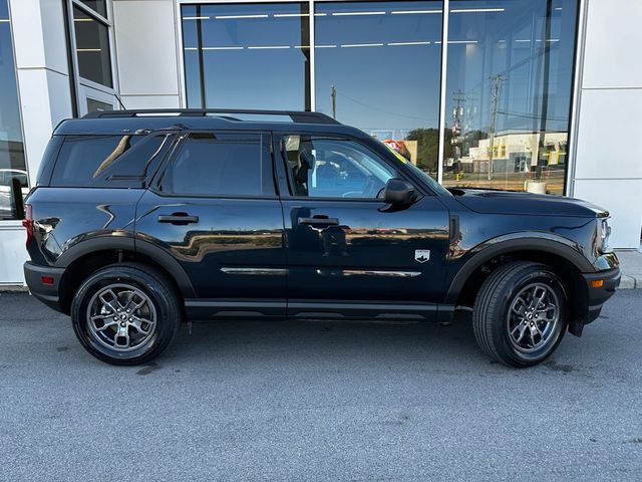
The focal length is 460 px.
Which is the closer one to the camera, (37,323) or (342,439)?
(342,439)

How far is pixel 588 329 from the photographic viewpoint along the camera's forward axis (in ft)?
15.1

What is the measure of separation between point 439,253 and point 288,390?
61.3 inches

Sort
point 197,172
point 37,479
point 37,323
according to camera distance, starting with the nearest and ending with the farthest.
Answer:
point 37,479
point 197,172
point 37,323

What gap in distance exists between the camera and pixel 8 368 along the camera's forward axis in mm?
3844

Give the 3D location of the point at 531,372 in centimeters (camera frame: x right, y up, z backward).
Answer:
(169, -105, -368)

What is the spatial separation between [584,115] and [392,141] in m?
3.25

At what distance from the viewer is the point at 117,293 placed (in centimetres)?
379

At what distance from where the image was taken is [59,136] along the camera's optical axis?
149 inches

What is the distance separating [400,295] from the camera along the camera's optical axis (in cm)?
367

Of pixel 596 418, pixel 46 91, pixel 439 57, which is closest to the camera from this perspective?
pixel 596 418

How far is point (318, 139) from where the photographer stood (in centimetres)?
376

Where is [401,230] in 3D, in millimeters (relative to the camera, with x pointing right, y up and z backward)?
(625, 81, -3545)

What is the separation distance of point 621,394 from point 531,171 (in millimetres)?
5971

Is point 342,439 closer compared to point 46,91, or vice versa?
point 342,439

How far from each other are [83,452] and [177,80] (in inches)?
261

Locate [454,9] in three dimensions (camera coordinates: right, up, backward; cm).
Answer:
(237, 410, -812)

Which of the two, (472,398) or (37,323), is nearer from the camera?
(472,398)

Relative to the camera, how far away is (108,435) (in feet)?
9.36

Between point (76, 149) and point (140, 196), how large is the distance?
27.7 inches

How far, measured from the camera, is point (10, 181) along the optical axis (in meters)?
6.30

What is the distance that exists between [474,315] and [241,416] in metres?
1.98

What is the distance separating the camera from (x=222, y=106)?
9094mm
